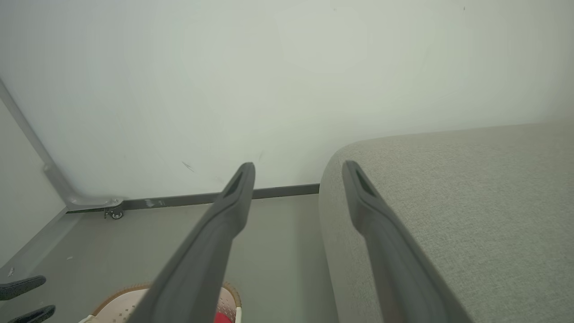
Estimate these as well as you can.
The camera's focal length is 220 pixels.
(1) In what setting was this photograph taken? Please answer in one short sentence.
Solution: It was taken indoors, in an area with a plain grey floor and white walls.
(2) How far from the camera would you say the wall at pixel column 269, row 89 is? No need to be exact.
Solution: 663 mm
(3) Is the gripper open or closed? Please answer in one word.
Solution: Open
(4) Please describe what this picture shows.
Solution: Two dark grey gripper fingers extend over a grey floor, with a rounded, fabric-covered piece of furniture on the right, a partly visible round container holding something red at the bottom, and a white wall behind.
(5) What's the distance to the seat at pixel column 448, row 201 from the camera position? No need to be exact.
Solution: 292 mm
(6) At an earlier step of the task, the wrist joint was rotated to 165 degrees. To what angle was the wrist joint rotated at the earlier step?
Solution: 165 degrees
